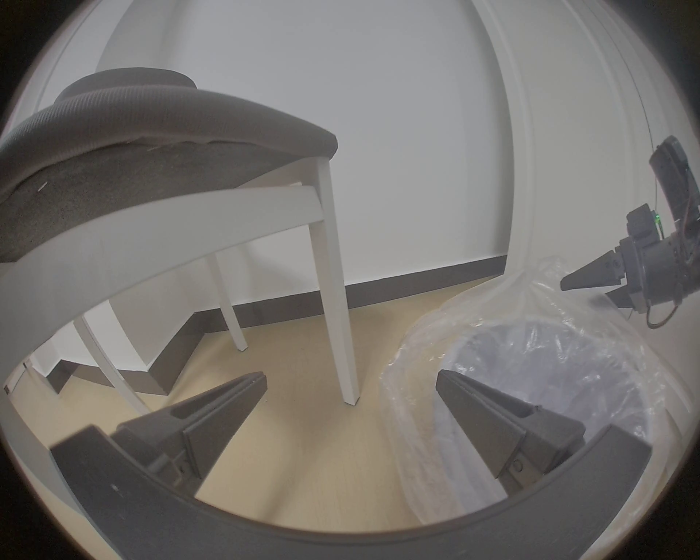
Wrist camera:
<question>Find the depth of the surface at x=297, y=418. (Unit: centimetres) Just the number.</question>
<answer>30.9</answer>
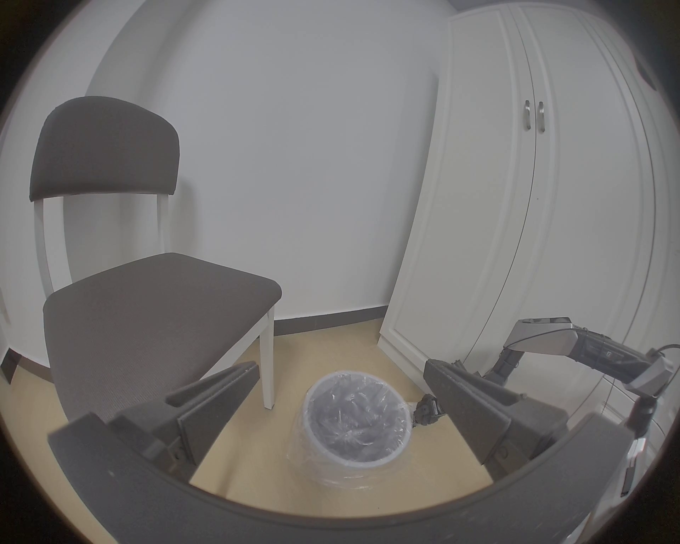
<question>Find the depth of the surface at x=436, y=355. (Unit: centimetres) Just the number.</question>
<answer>59.7</answer>
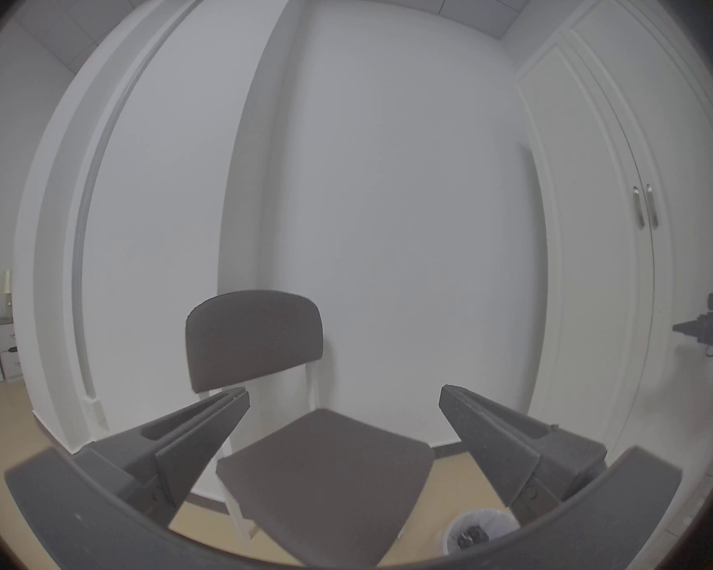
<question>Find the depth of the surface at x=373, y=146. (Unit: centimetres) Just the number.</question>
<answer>73.7</answer>
